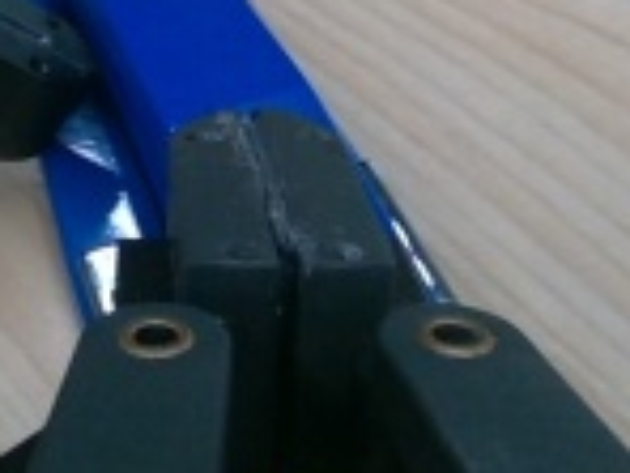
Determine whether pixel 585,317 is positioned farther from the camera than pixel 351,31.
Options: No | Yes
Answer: No
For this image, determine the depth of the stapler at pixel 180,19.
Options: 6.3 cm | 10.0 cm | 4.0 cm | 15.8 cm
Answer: 15.8 cm
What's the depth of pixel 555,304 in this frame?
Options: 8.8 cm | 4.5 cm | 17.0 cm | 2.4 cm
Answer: 17.0 cm
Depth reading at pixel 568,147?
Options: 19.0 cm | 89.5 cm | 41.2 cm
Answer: 19.0 cm
